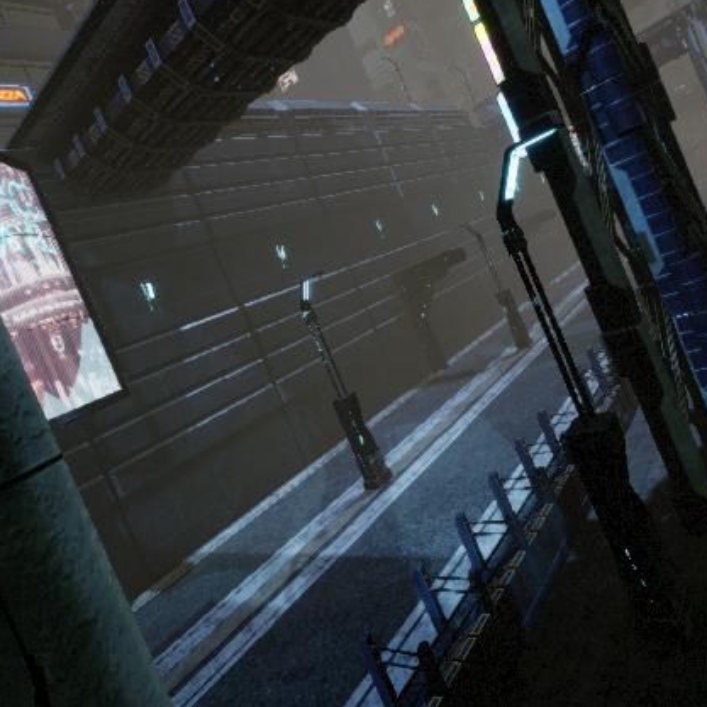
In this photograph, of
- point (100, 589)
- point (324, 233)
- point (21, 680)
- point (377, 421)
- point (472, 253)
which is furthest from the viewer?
point (472, 253)

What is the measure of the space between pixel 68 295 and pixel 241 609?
9.16 meters

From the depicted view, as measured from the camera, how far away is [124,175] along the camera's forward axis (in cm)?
1402

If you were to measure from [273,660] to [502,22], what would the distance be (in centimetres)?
998

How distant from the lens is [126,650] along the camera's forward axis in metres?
2.04

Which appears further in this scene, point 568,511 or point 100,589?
point 568,511

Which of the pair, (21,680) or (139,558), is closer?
(21,680)

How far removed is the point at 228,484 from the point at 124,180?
30.4ft

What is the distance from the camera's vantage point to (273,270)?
784 inches

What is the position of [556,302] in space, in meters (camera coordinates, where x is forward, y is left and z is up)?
(29.19, -11.10, 2.88)

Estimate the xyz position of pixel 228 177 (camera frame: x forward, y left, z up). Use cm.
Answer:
(1904, 449, 640)

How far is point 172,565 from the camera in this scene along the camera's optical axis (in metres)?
15.4

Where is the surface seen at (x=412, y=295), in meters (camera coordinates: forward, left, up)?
(24.28, -2.70, 2.70)

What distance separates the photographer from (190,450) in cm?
1597

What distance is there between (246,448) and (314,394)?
3.50 meters

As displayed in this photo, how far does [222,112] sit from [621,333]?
10.4 metres

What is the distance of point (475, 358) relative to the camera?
79.6 feet

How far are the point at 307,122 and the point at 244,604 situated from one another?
19.6m

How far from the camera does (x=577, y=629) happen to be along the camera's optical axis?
22.9 ft

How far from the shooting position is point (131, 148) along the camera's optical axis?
13.0 metres

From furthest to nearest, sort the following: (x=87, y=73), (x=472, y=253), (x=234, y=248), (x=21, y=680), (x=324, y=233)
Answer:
(x=472, y=253)
(x=324, y=233)
(x=234, y=248)
(x=87, y=73)
(x=21, y=680)

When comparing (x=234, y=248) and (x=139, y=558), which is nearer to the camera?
(x=139, y=558)

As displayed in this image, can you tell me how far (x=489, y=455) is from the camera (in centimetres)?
1330
